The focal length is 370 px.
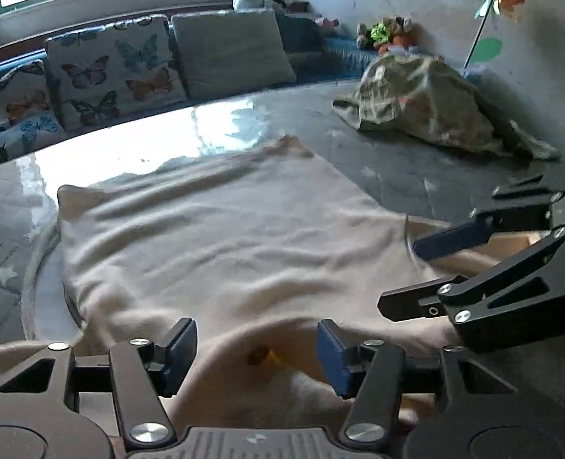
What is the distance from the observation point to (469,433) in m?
0.055

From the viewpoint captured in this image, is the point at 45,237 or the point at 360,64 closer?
the point at 45,237

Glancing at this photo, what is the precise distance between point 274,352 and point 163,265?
5.30 inches

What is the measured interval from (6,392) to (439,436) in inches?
3.71

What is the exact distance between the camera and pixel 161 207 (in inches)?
13.68

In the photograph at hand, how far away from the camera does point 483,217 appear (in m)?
0.205

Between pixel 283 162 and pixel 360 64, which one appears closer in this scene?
pixel 283 162

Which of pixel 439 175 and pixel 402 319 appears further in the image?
pixel 439 175

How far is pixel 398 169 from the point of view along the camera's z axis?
42.8 centimetres

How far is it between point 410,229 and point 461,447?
10.49 inches

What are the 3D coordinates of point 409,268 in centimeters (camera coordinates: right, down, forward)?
(9.9, 3.0, 27.5)

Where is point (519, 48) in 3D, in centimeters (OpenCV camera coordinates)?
(109.8, -82.5, 128.1)

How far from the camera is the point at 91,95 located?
1.468m

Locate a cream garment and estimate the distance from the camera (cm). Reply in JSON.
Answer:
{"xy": [231, 236], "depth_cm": 31.6}

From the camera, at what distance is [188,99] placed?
5.678 feet

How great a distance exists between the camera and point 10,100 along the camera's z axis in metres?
1.244

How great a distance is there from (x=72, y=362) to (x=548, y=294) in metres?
0.156

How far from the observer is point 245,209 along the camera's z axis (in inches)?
13.74
